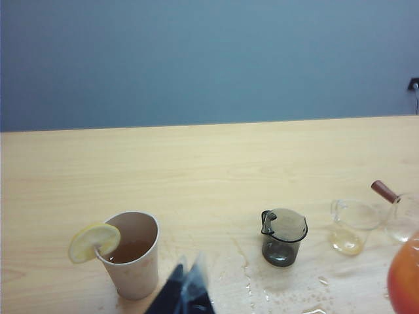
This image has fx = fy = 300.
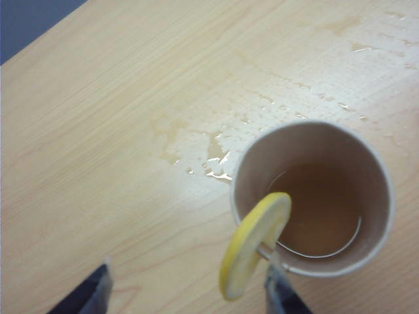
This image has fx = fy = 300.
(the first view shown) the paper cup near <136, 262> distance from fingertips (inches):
9.8
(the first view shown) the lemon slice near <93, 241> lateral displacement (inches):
left: 4.9
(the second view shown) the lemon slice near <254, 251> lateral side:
right
